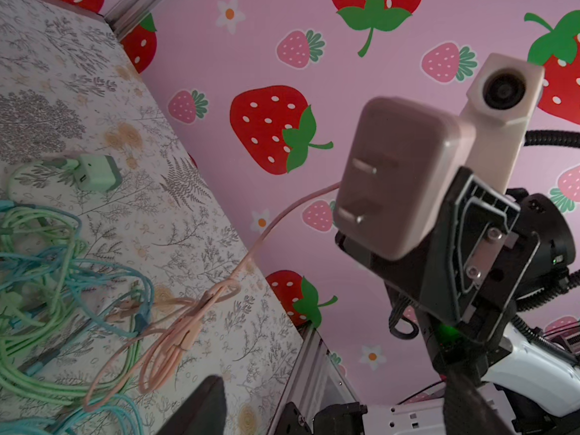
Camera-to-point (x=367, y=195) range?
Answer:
It's roughly 9.7 centimetres from the lens.
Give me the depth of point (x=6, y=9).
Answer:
Maybe 50.5 centimetres.
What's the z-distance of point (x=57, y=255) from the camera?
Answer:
Maybe 39.4 centimetres.
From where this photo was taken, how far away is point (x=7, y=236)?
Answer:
Point (x=7, y=236) sits about 36.7 centimetres away.
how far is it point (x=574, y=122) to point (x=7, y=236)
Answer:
It comes to 81.4 centimetres.
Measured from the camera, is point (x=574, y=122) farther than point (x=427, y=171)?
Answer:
Yep
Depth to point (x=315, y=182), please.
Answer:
Somewhere near 70.4 centimetres.
